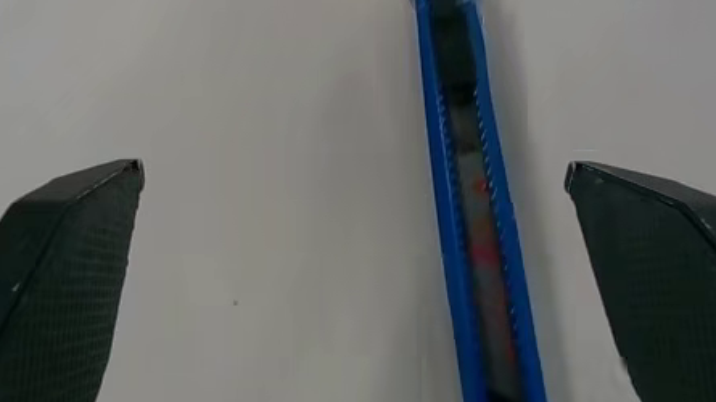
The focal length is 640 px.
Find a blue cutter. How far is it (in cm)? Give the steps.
Position in the image: (480, 240)
Endpoints: (440, 241), (516, 229)
Size in pixels = √((516 − 440)² + (241 − 229)²) = 77 px
Real size ≈ 1.7 cm
Depth = focal length × real size / size in pixels = 640 × 1.7 / 77 = 14.1 cm
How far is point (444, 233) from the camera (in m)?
0.144
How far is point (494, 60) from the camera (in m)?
0.169
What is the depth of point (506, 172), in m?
0.148
